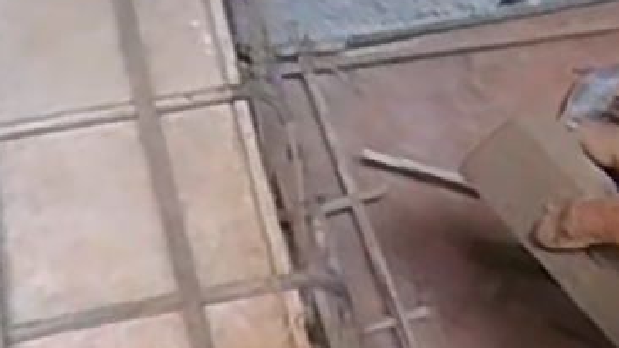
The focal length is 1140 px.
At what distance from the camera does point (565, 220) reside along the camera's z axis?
624 mm

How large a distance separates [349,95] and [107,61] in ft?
1.226

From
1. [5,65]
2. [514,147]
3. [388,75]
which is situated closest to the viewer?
[514,147]

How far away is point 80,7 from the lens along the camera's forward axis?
0.752m

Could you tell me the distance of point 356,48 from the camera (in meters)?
1.089

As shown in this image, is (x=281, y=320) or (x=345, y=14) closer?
(x=281, y=320)

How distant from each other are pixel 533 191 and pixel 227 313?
0.191 m

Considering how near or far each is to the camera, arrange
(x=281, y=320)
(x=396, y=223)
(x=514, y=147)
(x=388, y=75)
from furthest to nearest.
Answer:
(x=388, y=75) > (x=396, y=223) > (x=514, y=147) > (x=281, y=320)

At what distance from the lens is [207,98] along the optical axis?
0.683 meters

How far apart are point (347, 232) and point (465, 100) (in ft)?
0.671

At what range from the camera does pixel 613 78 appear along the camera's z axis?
3.436 ft

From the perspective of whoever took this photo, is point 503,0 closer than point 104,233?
No

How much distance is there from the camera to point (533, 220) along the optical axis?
0.654 meters

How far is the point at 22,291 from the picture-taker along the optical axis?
60.7 cm

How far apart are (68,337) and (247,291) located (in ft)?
0.306

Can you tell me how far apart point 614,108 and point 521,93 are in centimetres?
9.7

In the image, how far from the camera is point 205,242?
2.063 ft

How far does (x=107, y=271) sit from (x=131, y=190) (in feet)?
0.197

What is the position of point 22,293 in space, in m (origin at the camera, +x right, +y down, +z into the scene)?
(-0.149, 0.063, 0.606)

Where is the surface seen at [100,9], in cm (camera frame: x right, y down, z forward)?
(-13.2, -10.4, 74.5)

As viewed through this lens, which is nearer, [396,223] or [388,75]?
[396,223]

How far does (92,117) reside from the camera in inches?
27.02

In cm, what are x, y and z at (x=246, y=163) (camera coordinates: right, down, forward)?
(-3.6, -0.6, 65.4)
